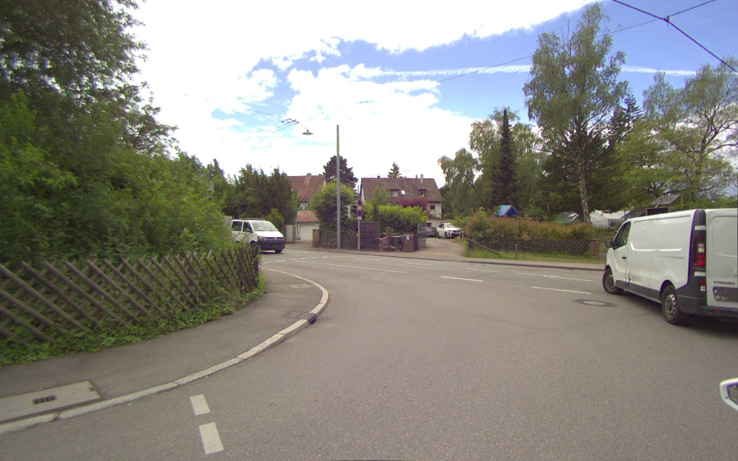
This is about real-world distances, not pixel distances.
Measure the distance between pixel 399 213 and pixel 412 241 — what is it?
3682 millimetres

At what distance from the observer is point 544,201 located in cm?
3256

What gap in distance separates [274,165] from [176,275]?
105 feet

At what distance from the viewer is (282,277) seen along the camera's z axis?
10991 mm

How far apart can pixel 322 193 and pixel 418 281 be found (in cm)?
1798

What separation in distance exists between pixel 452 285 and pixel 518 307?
114 inches

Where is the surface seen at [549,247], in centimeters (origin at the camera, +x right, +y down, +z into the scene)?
(1110, 87, 2359)

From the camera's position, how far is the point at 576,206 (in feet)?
99.2

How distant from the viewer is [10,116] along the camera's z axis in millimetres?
4524

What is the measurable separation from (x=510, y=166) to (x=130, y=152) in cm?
4117

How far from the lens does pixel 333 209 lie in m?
27.7

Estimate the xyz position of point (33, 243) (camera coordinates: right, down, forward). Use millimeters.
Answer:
(-4361, 127, 4878)

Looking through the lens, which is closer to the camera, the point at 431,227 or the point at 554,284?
the point at 554,284

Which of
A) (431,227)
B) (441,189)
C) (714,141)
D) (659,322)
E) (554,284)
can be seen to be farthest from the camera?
(441,189)

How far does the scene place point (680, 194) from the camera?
3181 cm

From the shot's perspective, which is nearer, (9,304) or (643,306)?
(9,304)

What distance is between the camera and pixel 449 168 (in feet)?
176

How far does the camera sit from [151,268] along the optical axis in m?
6.25

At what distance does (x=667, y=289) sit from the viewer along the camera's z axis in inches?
259

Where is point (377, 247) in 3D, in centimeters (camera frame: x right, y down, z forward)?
(38, 95, 2520)

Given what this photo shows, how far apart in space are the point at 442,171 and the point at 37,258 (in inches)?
2022

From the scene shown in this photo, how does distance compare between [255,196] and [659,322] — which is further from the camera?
[255,196]

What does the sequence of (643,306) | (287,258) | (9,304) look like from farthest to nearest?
(287,258)
(643,306)
(9,304)
